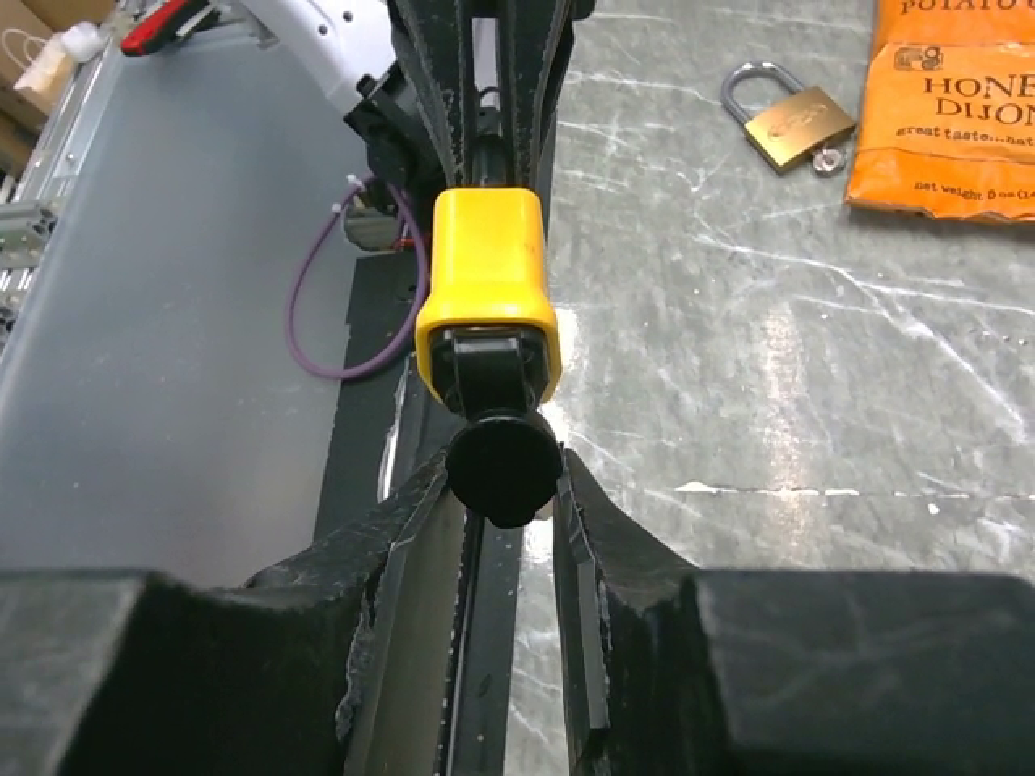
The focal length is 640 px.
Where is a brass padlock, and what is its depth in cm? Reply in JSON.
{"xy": [806, 122], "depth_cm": 48.9}
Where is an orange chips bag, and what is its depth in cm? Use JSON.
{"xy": [946, 136], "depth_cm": 44.5}
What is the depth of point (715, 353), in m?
0.450
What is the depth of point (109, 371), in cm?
57.9
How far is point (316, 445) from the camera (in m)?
0.495
